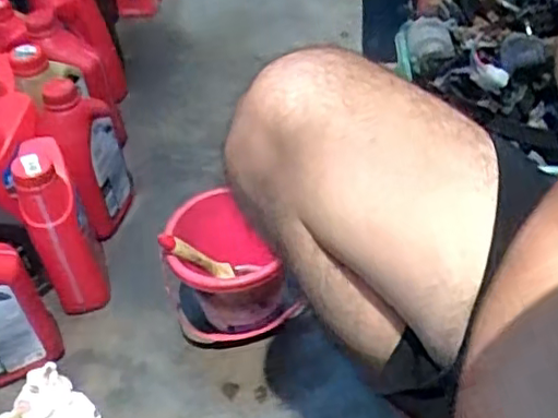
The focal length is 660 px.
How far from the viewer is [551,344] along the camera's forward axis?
1.022 ft

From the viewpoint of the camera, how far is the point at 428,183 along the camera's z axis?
1.323 feet

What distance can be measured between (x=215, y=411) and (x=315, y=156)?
45.0cm

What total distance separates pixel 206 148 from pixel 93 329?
456 millimetres

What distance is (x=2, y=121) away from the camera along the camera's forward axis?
950mm

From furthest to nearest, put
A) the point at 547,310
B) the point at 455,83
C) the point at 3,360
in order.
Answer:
1. the point at 455,83
2. the point at 3,360
3. the point at 547,310

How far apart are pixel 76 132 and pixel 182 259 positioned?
0.230 m

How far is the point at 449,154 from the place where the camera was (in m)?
0.411

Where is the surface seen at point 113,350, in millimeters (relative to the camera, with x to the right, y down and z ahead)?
(-202, 173, 809)

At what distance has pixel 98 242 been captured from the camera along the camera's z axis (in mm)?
963

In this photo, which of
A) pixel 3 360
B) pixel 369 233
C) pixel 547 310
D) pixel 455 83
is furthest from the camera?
pixel 455 83

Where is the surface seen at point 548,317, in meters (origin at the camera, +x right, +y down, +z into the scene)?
(0.130, 0.052, 0.318)

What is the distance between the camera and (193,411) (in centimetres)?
74.9

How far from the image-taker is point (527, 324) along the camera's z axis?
12.65 inches

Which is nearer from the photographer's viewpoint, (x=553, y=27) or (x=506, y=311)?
(x=506, y=311)

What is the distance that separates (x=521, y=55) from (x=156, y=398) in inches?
22.59

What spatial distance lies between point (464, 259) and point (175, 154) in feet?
2.705

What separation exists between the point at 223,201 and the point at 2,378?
331 millimetres

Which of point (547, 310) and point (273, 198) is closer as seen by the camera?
point (547, 310)

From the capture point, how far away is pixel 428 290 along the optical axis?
39.4cm

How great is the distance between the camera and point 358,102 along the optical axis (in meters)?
0.394

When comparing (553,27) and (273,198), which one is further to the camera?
(553,27)

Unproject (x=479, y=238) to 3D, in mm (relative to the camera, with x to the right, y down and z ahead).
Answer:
(123, 18, 402)
